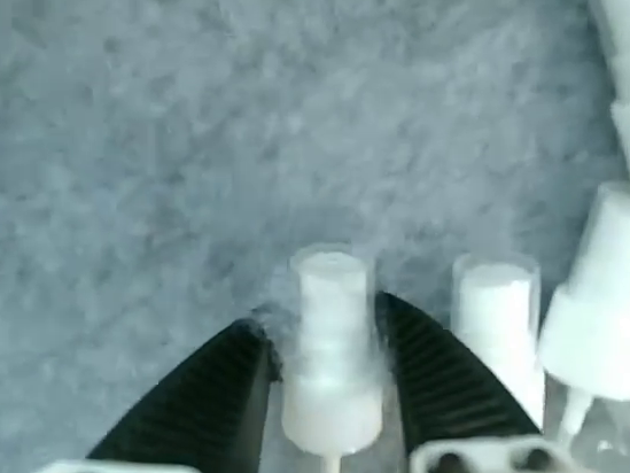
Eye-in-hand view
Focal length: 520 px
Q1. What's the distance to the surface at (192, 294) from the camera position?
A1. About 12.1 cm from the camera.

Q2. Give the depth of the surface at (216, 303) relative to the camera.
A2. About 12.1 cm from the camera.

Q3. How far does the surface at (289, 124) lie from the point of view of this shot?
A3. Roughly 10.5 cm.

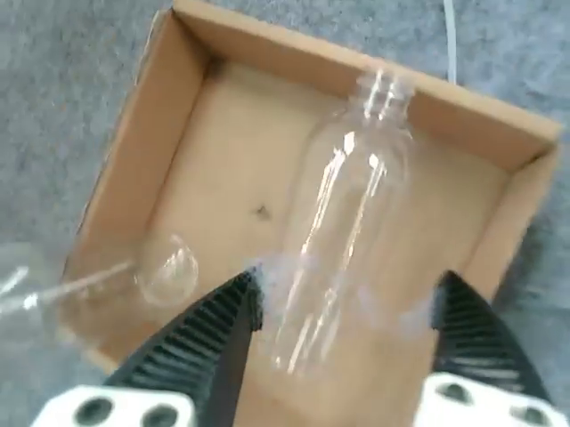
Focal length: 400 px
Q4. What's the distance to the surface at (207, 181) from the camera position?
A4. About 19.9 cm from the camera.

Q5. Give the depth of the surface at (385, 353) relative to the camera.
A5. About 17.7 cm from the camera.

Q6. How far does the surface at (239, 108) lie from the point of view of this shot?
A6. Roughly 19.4 cm.

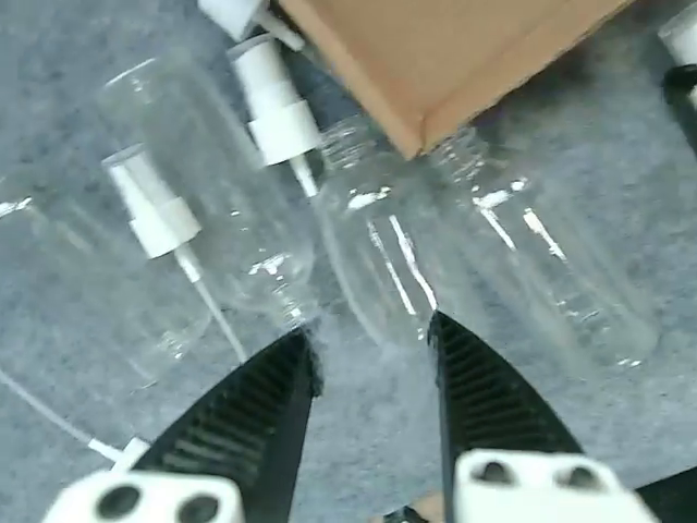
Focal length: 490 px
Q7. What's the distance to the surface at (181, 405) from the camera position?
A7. About 24.7 cm from the camera.

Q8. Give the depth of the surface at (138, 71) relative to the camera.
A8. About 18.3 cm from the camera.

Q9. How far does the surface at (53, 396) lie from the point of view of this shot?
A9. Roughly 24.8 cm.

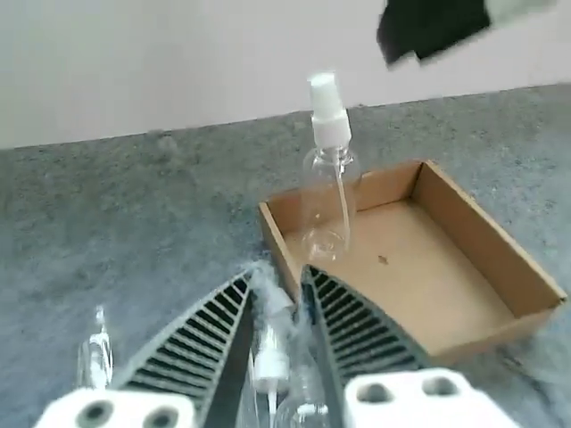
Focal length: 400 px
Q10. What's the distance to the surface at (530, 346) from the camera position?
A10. About 26.8 cm from the camera.

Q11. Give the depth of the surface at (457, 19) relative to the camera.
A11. About 11.0 cm from the camera.

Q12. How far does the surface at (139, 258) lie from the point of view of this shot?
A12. Roughly 32.2 cm.

